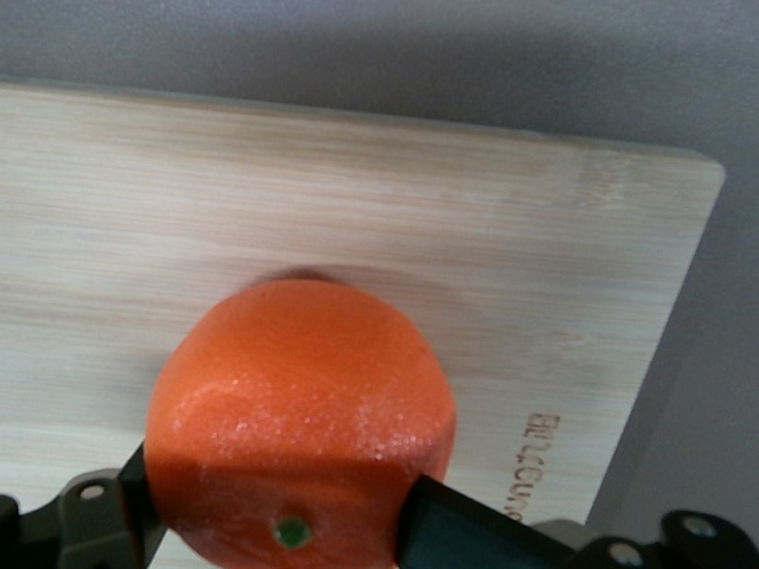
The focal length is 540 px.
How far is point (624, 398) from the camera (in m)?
0.169
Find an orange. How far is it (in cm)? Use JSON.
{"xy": [301, 408], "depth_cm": 10.7}
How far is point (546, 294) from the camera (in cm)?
15.4
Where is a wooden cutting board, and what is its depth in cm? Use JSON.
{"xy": [70, 226], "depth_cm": 14.6}
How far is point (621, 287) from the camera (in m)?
0.153
